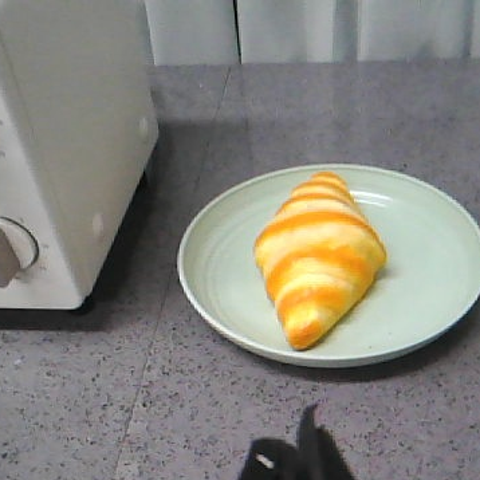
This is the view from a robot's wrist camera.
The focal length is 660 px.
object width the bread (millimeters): 74
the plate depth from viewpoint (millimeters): 425
